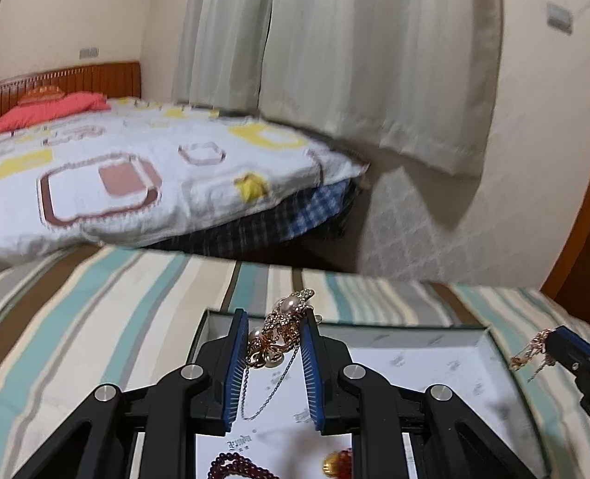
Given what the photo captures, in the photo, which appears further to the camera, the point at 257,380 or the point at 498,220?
the point at 498,220

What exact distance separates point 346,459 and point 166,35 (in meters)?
2.42

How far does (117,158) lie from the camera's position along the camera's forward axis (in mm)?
548

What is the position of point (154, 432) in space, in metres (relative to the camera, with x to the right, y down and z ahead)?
(-0.030, 0.042, 0.046)

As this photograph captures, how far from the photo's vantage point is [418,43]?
62.3cm

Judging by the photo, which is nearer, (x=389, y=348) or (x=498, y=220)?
(x=389, y=348)

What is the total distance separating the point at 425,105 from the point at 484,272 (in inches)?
21.15

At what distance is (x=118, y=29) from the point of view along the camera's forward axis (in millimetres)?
1587

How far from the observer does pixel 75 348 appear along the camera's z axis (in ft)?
0.66

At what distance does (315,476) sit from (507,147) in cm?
86.6

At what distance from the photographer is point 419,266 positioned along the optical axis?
92.5 centimetres

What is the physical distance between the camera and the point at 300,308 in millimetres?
127

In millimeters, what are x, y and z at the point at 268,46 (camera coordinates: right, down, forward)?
(-90, -772, 946)

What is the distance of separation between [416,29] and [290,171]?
589 millimetres

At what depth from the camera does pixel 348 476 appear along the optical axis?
153 mm

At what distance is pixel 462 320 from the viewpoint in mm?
338

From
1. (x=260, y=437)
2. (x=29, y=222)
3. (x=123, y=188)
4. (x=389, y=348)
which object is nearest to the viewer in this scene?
(x=260, y=437)

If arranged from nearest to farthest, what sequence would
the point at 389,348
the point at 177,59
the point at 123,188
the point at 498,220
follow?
the point at 389,348 < the point at 123,188 < the point at 498,220 < the point at 177,59

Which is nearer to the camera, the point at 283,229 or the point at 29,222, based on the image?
the point at 29,222

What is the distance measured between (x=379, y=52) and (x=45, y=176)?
93.0 cm

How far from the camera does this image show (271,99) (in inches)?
41.26

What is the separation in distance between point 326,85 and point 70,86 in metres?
2.08

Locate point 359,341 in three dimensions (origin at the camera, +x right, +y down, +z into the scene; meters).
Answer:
(0.067, 0.103, 0.274)
